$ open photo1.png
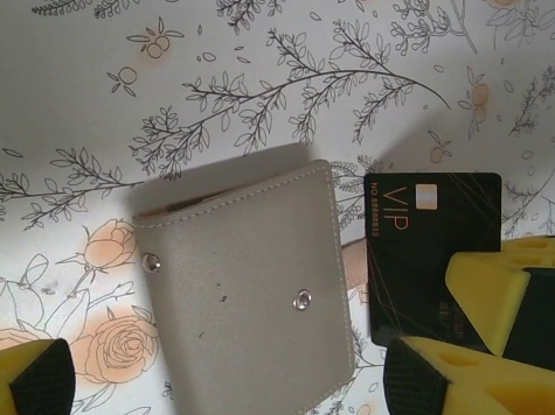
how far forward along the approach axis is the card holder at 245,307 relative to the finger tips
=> 6.5 cm
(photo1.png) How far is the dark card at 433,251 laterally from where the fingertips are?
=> right by 8.9 cm
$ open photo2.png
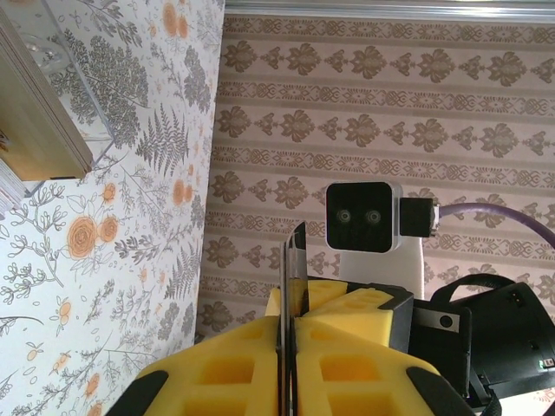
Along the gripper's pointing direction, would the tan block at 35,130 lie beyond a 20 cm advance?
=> no
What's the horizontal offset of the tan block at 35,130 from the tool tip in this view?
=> left by 10.8 cm
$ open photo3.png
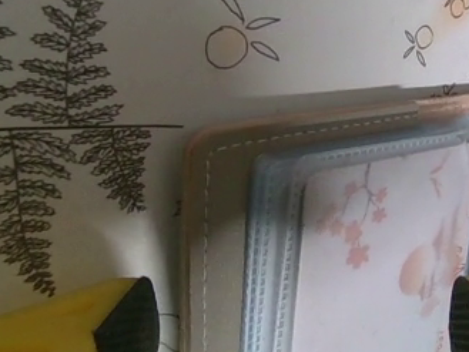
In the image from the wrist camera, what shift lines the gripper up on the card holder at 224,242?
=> left by 1.4 cm, up by 0.4 cm
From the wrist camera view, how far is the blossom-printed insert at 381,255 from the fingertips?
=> 3.5 cm
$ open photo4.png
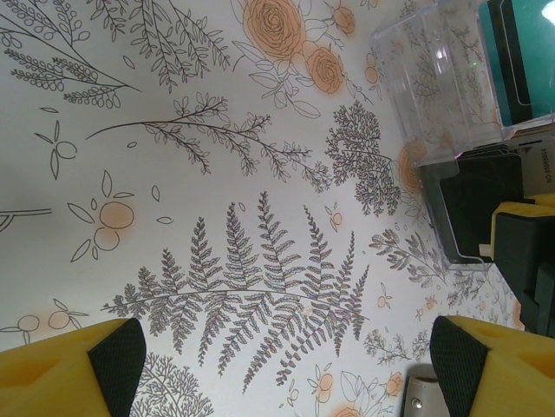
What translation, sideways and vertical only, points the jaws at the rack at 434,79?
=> right by 12.3 cm, up by 4.7 cm
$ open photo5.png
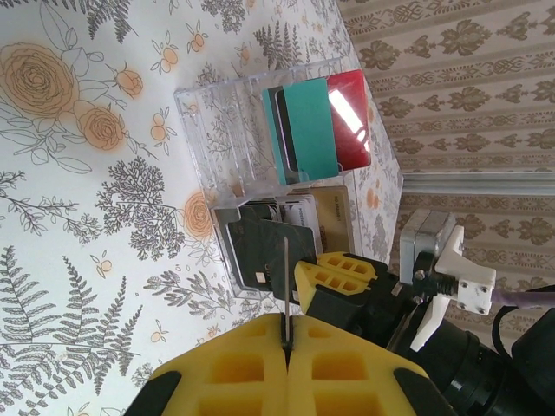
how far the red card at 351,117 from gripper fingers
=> 23.8 cm
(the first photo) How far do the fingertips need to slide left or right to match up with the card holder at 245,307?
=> right by 0.8 cm
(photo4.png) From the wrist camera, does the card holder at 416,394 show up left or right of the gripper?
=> right
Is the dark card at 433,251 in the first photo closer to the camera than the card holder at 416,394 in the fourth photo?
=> yes
